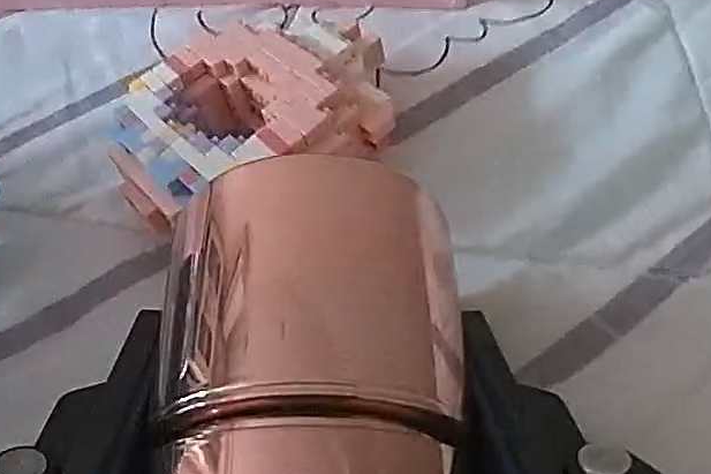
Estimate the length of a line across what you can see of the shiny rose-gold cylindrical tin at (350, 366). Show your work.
Actual span ≈ 4.1 cm
Opposite edges: (160, 366), (463, 366)
Span in pixels = 463 - 160 = 303 px
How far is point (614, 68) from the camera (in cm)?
16.5
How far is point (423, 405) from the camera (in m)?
0.083
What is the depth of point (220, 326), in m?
0.092
